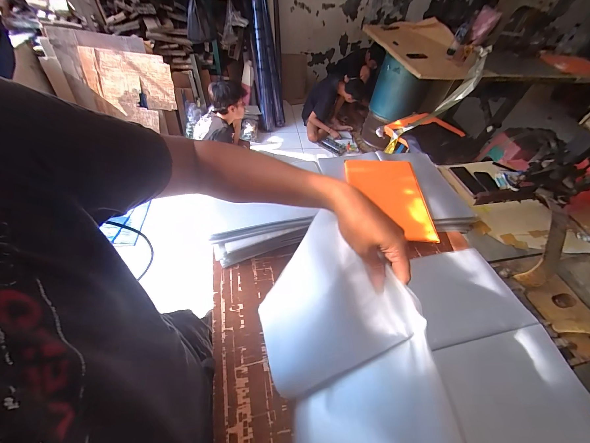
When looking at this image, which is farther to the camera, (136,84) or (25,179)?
(136,84)

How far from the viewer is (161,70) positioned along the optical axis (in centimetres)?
200.6

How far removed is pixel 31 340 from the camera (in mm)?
165

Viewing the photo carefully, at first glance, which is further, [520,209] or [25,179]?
[520,209]

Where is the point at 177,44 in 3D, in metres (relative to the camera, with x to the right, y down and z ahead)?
(-1.047, -1.568, 2.208)

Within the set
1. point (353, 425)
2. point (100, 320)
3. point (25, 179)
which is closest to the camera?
point (25, 179)

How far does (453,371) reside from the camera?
55.4 centimetres

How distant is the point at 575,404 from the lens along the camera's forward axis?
520 mm

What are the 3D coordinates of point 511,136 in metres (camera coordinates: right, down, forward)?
(1.752, -0.689, 2.010)

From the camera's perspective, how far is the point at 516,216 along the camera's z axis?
0.987m

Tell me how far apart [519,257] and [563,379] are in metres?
0.364

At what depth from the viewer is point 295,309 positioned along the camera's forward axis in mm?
503

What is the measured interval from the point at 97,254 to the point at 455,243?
0.884 m

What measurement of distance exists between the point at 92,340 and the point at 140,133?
0.749 feet

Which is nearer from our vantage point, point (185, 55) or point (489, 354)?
point (489, 354)

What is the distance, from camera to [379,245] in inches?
12.50

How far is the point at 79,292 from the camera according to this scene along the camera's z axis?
210 mm

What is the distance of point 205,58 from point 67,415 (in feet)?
9.295

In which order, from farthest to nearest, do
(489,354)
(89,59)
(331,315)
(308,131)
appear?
1. (308,131)
2. (89,59)
3. (489,354)
4. (331,315)

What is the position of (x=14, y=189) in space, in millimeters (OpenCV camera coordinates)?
(-198, -23, 176)

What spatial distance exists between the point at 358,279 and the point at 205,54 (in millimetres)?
2729

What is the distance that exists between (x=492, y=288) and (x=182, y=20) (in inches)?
108.96

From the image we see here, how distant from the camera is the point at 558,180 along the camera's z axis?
814 mm
